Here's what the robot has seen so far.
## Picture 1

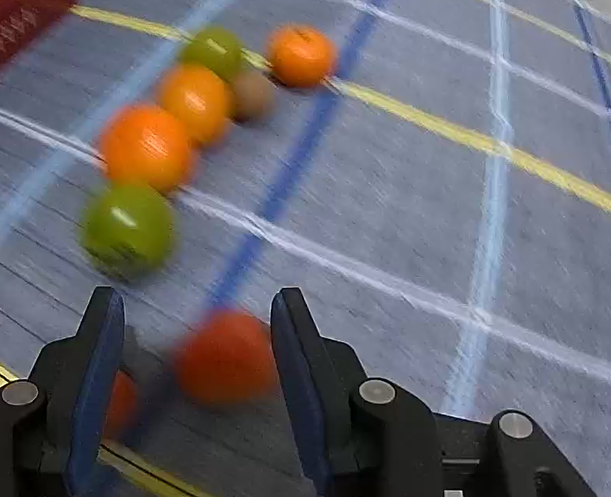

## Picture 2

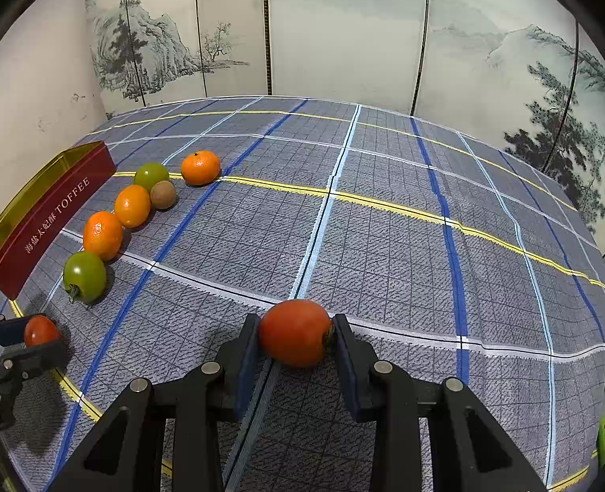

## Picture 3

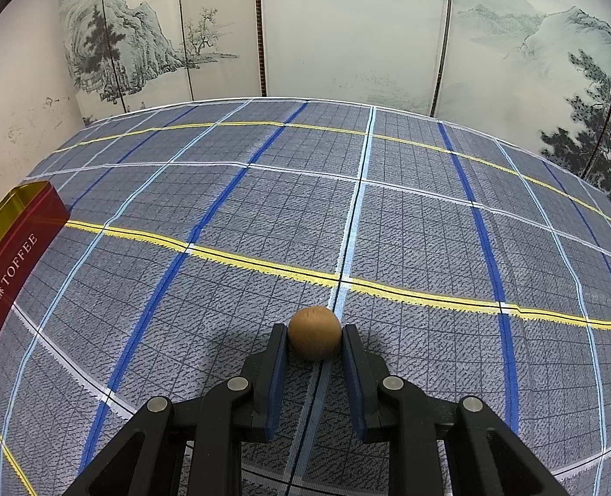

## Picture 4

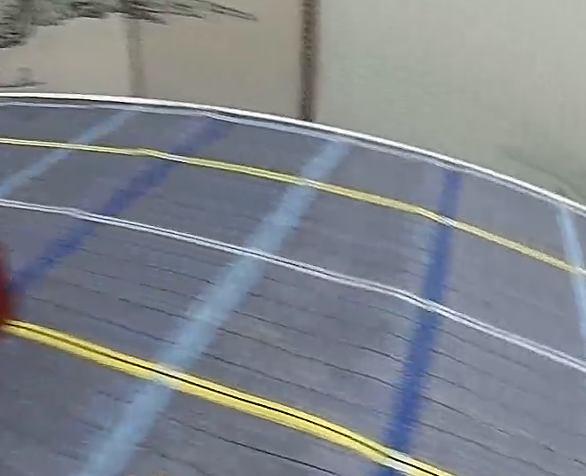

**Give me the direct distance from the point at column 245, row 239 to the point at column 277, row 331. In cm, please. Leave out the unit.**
8.6

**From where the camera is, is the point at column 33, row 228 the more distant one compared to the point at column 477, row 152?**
No.

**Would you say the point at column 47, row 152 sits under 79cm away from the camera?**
Yes.

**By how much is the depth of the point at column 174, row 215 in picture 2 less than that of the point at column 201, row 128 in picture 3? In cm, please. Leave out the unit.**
14.2

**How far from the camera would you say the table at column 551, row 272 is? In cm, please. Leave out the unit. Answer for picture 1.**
22.1

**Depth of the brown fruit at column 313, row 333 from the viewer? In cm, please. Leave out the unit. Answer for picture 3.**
10.5

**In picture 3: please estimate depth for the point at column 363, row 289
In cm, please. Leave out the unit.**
14.5

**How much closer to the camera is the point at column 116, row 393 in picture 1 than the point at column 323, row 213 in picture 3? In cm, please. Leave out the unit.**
5.6

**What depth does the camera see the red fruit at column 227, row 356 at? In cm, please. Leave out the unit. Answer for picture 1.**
14.5

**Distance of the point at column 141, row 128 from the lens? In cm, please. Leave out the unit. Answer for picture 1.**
18.0

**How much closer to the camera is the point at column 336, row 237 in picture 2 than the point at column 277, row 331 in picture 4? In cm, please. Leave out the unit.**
8.4

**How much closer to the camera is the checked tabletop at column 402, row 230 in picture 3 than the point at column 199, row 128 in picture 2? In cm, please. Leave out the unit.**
15.3

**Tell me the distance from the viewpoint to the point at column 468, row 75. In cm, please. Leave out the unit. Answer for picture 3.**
48.6

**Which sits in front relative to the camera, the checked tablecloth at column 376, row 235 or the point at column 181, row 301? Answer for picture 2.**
point at column 181, row 301

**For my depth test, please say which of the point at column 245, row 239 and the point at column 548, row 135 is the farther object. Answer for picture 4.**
point at column 548, row 135

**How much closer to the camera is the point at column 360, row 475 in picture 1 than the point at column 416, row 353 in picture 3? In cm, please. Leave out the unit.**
4.3

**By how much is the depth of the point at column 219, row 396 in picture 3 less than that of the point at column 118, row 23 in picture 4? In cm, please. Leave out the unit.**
104.2

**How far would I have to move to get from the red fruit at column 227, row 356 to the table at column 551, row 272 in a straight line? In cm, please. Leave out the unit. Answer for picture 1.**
16.7

